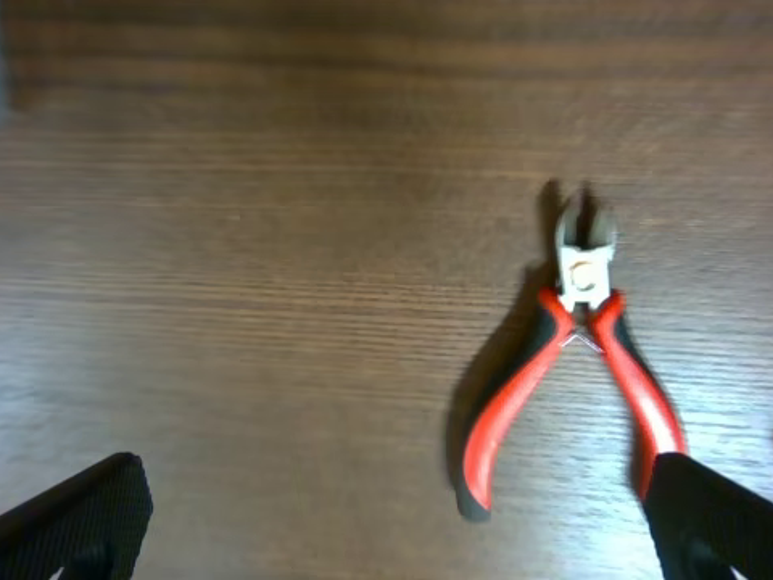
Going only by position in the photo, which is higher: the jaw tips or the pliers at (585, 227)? the pliers at (585, 227)
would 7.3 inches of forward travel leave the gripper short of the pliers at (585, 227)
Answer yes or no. no
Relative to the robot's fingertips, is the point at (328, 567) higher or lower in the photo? lower
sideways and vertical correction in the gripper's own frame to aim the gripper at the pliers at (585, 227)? 2.3 inches right; 0.9 inches up
